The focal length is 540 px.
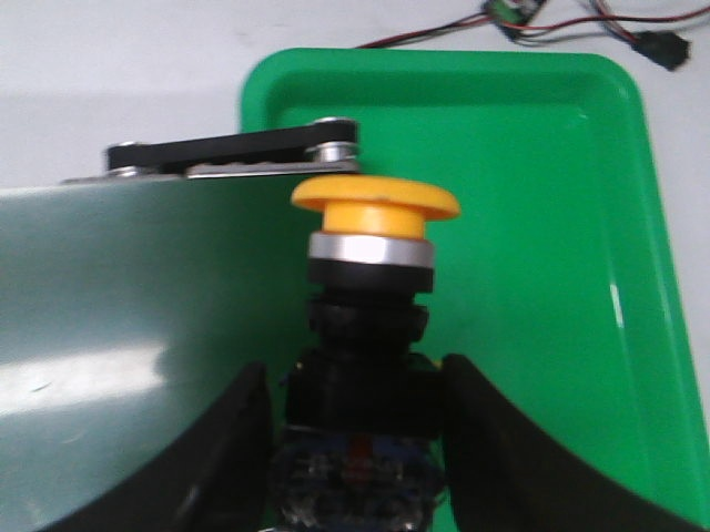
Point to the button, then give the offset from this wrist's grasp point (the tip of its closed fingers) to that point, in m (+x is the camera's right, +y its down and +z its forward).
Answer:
[372,278], offset (0.001, -0.027, -0.012)

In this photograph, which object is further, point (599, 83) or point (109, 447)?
point (599, 83)

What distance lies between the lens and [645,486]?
13.40 inches

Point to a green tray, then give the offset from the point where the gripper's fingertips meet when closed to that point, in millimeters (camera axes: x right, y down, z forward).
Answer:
(533, 222), offset (116, -52, 243)

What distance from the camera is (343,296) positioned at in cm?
10.8

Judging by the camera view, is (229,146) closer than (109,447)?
No

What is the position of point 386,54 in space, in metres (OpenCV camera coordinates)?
(0.021, -0.117, 0.324)

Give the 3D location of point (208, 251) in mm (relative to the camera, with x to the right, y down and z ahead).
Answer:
(-63, -1, 239)

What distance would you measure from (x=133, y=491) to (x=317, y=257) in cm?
5.4

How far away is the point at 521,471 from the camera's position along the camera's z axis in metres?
0.07

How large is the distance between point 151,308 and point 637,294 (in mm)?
292

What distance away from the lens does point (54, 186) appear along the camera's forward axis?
0.23 metres

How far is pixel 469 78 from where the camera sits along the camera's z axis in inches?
13.41

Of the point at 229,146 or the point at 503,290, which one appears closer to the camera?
the point at 229,146

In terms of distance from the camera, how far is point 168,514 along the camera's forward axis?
0.06 m

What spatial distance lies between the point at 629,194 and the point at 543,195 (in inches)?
2.09

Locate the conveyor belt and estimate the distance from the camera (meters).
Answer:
(134,288), 0.228 meters

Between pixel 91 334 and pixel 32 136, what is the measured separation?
5.32 inches

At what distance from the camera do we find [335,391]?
0.10m

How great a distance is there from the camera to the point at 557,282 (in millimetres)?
355
